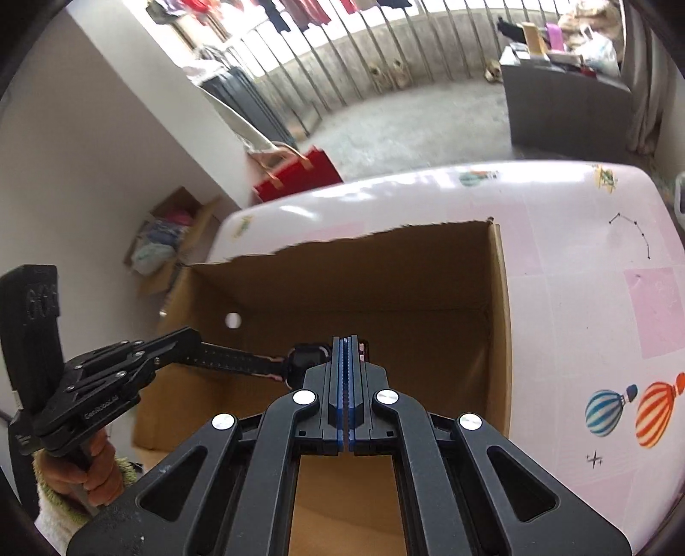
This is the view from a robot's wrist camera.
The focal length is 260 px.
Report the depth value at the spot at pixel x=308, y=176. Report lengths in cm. about 98.3 centimetres
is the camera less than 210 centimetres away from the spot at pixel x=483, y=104 yes
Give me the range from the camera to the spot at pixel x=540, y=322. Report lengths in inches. about 7.1 inches
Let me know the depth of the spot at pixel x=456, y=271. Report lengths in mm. about 180 millimetres
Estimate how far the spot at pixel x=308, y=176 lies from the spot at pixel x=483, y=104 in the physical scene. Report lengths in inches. about 46.0 inches
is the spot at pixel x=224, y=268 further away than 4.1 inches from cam yes
